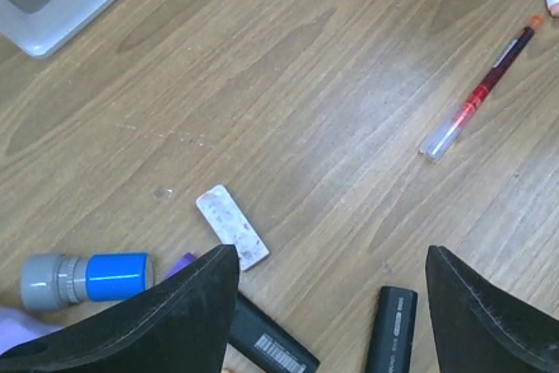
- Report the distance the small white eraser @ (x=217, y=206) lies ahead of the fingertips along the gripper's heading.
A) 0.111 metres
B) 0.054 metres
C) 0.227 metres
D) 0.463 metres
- A
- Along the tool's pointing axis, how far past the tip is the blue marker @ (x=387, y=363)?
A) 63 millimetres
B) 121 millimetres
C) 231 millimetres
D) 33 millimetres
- D
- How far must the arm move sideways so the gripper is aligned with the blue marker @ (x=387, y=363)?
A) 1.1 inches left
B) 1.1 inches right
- B
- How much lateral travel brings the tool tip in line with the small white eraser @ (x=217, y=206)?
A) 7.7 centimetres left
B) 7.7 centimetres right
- A
